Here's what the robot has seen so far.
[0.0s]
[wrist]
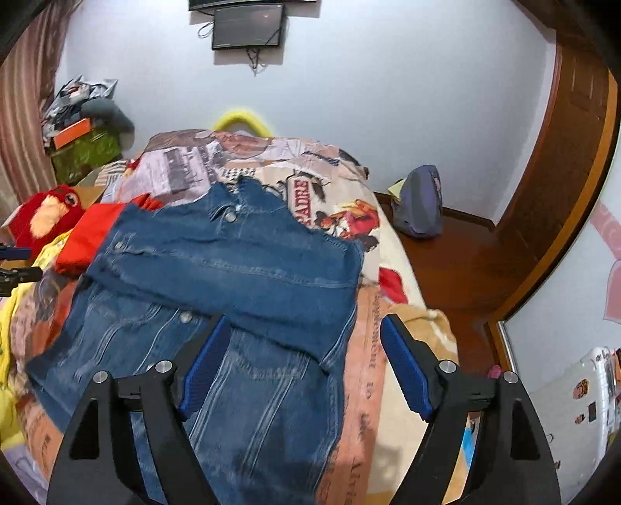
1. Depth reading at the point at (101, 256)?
The camera is separated from the point at (101, 256) by 0.310 m.
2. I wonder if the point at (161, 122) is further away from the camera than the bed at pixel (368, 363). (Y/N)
Y
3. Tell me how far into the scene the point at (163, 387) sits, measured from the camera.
From the lens, the point at (163, 387) is about 0.061 m away.
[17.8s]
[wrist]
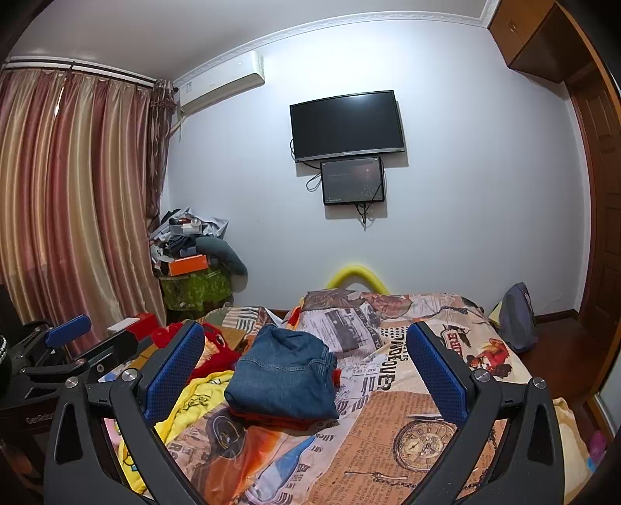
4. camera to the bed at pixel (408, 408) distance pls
Relative to the camera, the bed at pixel (408, 408) sits at a depth of 0.384 m.
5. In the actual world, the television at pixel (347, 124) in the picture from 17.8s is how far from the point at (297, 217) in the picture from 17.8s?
The distance separating the television at pixel (347, 124) in the picture from 17.8s and the point at (297, 217) in the picture from 17.8s is roughly 0.716 m.
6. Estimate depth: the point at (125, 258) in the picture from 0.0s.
The point at (125, 258) in the picture from 0.0s sits 0.335 m from the camera.
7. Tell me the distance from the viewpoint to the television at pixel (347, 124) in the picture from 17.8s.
From where the picture was taken, the television at pixel (347, 124) in the picture from 17.8s is about 1.332 m away.
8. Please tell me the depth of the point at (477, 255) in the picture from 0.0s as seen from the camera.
Seen from the camera, the point at (477, 255) in the picture from 0.0s lies at a depth of 1.330 m.
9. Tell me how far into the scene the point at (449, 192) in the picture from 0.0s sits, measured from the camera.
By my estimate, the point at (449, 192) in the picture from 0.0s is 1.477 m from the camera.
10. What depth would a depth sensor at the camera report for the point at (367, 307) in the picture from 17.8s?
Seen from the camera, the point at (367, 307) in the picture from 17.8s lies at a depth of 0.827 m.
